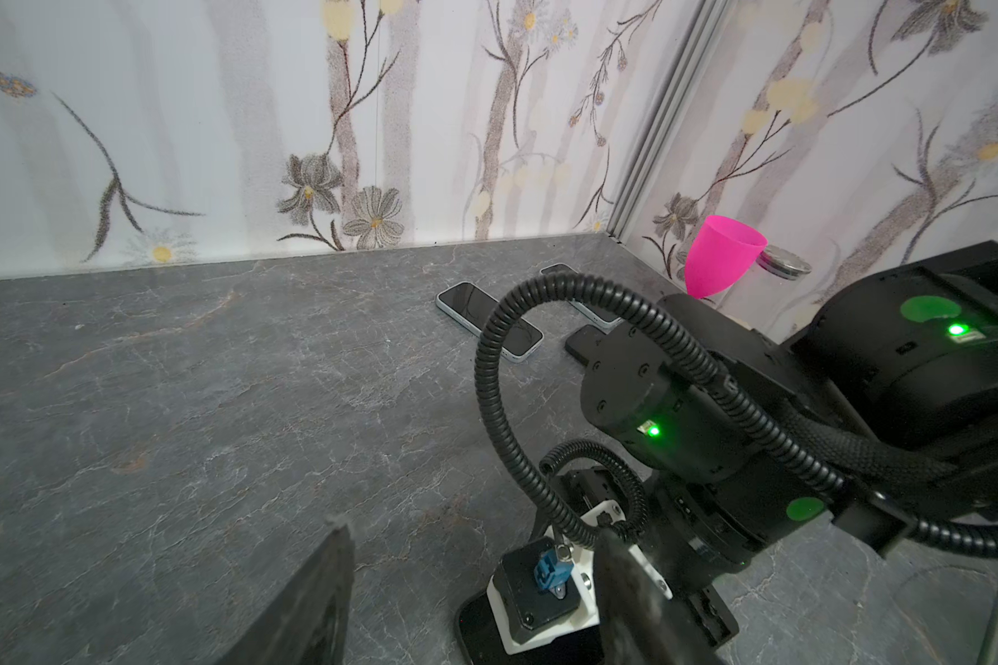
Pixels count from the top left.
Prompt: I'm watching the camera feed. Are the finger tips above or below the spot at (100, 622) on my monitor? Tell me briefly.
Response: The finger tips appear above the spot at (100, 622) in the camera image.

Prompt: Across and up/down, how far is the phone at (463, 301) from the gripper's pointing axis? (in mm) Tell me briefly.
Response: Move 8 millimeters left and 115 millimeters down.

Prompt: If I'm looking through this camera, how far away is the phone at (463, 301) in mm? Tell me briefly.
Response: About 531 millimeters from the camera.

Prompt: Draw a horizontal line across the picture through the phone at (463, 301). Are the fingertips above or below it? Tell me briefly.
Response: The fingertips appear below the phone at (463, 301) in the picture.

